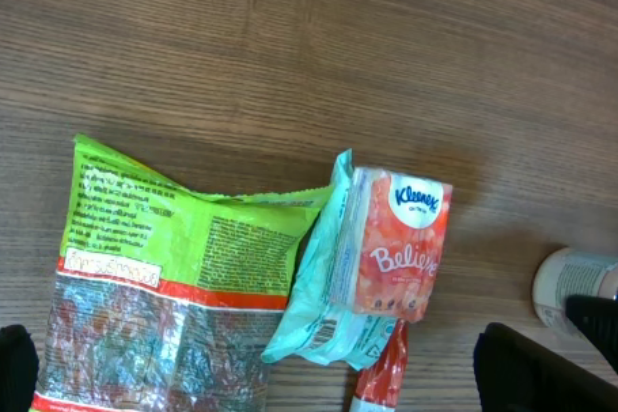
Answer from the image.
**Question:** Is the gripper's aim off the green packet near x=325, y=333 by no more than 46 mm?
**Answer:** No

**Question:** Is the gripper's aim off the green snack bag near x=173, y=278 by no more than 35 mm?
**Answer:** No

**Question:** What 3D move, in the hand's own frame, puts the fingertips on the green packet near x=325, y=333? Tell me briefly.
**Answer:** Move 0.038 m right, 0.107 m down and 0.116 m forward.

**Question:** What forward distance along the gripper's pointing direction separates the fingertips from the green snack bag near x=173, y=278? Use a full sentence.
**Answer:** In the gripper's forward direction, the gap from the tips to the green snack bag near x=173, y=278 measures 0.117 m.

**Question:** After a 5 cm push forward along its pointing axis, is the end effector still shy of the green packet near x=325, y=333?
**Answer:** Yes

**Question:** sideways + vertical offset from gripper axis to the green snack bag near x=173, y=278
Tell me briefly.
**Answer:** Move the gripper 0.044 m left and 0.070 m down.

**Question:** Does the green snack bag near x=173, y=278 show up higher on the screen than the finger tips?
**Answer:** Yes.

